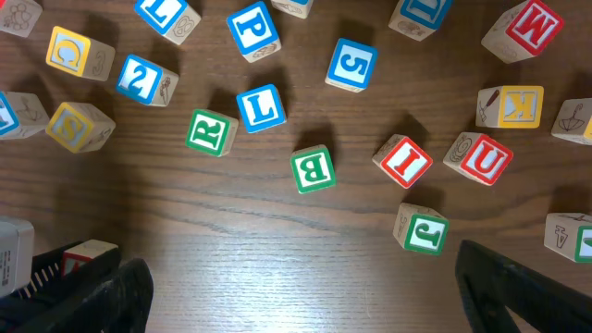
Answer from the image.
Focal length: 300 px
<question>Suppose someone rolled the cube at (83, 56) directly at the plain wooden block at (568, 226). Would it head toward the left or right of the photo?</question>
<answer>right</answer>
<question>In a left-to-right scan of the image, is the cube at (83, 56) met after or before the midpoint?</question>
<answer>before</answer>
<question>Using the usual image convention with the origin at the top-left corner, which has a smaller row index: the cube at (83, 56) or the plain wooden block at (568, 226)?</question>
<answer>the cube</answer>
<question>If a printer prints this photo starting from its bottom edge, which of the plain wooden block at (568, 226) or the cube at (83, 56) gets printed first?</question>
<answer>the plain wooden block</answer>
